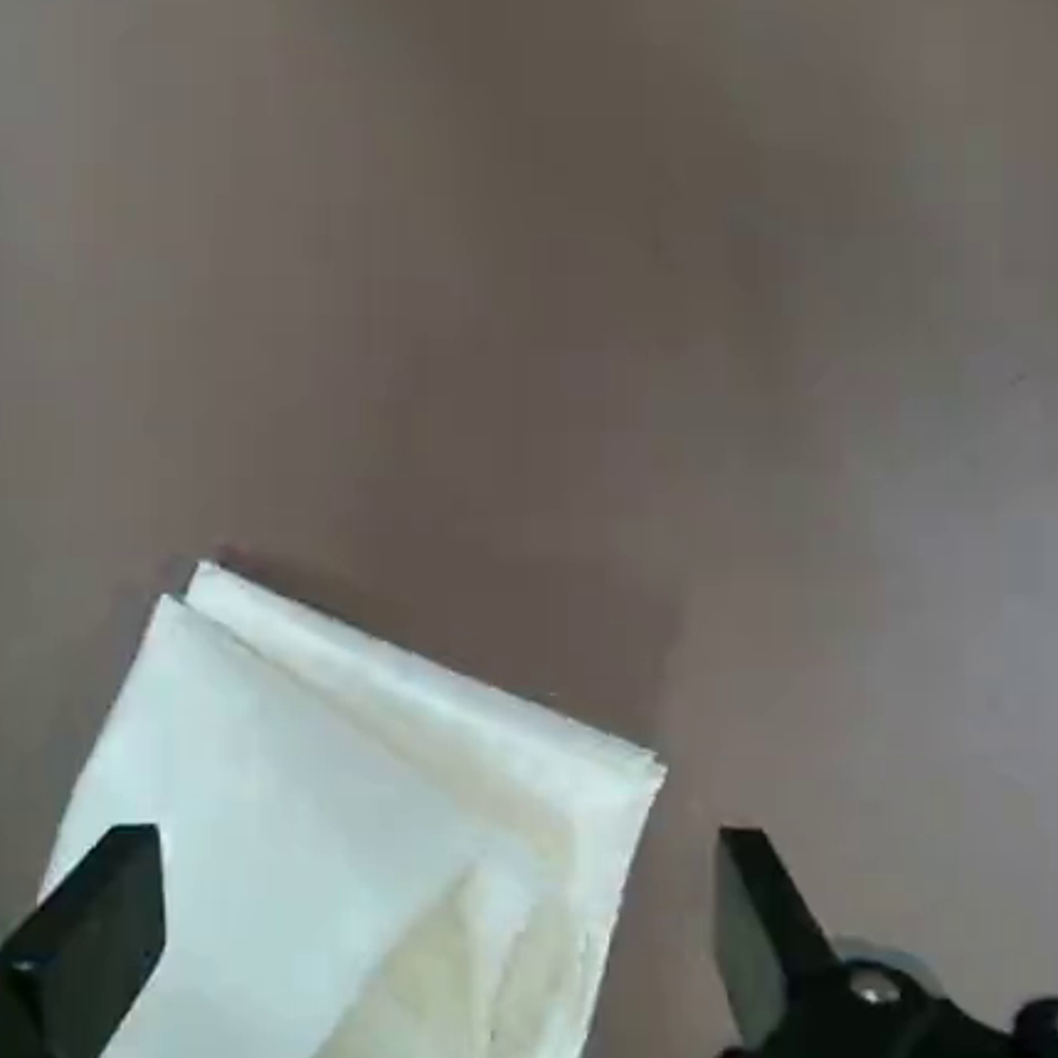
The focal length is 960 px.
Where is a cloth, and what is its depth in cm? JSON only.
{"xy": [400, 844], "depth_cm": 33.1}
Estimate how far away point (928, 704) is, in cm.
39.2
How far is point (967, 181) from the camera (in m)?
0.394
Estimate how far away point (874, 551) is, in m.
0.387
